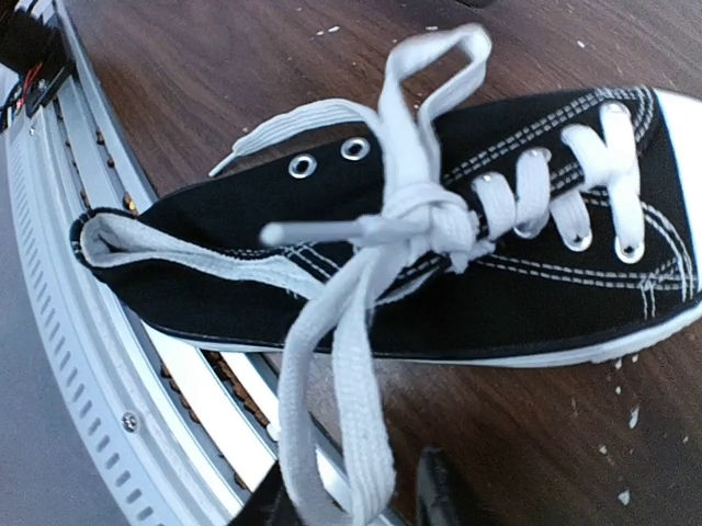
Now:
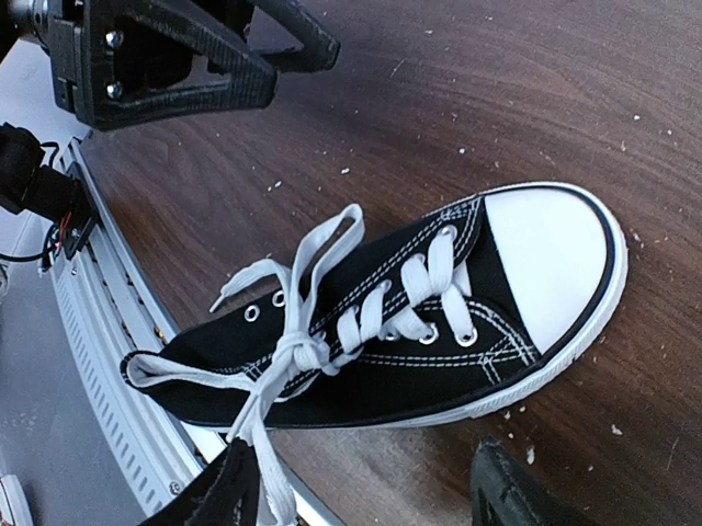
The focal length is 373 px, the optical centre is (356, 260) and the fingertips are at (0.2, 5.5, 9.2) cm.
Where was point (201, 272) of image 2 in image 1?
[204, 124]
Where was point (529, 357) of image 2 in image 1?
[689, 292]
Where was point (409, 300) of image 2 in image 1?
[585, 179]
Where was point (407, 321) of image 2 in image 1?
[570, 210]
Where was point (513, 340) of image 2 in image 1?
[682, 265]
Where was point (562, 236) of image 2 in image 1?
out of view
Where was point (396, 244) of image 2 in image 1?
[538, 110]
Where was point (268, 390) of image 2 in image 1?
[379, 274]
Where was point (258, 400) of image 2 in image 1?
[360, 290]
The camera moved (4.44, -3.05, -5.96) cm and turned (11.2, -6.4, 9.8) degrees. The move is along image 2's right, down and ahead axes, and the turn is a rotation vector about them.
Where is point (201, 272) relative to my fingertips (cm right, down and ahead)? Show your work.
Match in image 1: (204, 124)
Lens distortion: too large to triangulate
Depth by eye ≈ 25.3 cm
Right of the camera ≈ -11.2 cm
Down from the camera ≈ 0.8 cm
From the fingertips = (right, down, depth) - fingertips = (-11.2, 0.8, 25.3) - (0.2, 5.5, 9.2) = (-11.4, -4.7, 16.1) cm
Between the fingers? no
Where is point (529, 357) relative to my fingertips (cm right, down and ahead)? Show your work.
Match in image 1: (689, 292)
Lens distortion: too large to triangulate
Depth by eye ≈ 12.6 cm
Right of the camera ≈ 6.4 cm
Down from the camera ≈ 3.6 cm
From the fingertips = (right, down, depth) - fingertips = (6.4, 3.6, 12.6) - (0.2, 5.5, 9.2) = (6.2, -1.9, 3.4) cm
Between the fingers? no
